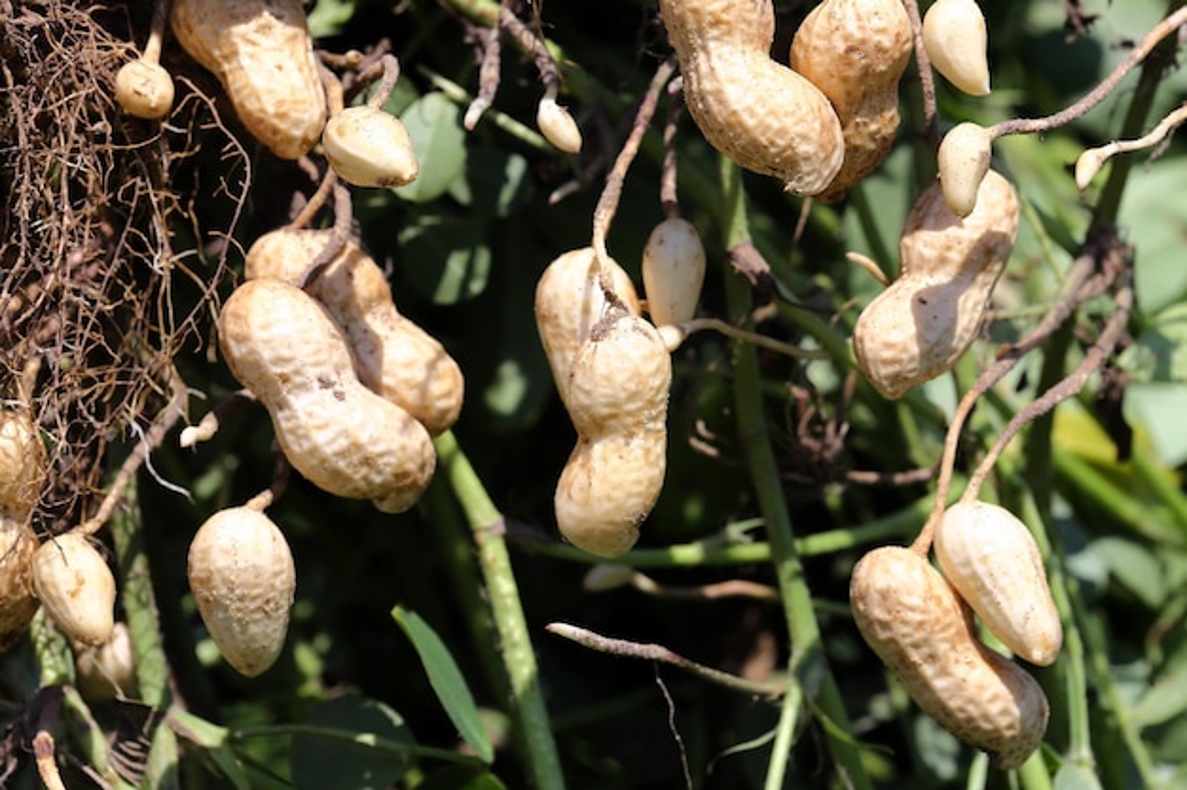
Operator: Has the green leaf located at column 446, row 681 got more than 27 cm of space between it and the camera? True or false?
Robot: true
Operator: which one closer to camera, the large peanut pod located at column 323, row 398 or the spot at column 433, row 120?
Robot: the large peanut pod located at column 323, row 398
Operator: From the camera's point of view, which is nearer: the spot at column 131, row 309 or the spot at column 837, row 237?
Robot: the spot at column 131, row 309
